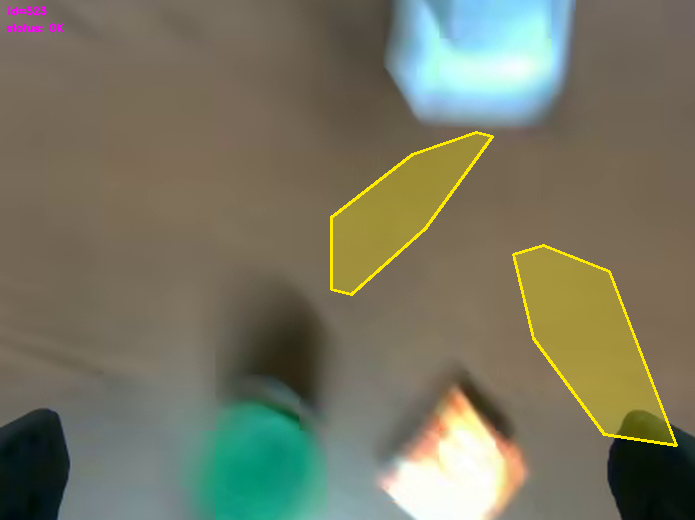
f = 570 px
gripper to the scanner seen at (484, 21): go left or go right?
Right.
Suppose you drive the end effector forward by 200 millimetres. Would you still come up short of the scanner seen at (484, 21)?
Yes.
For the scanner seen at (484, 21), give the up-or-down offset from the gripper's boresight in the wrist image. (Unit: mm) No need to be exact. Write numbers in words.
Up forty-two millimetres.
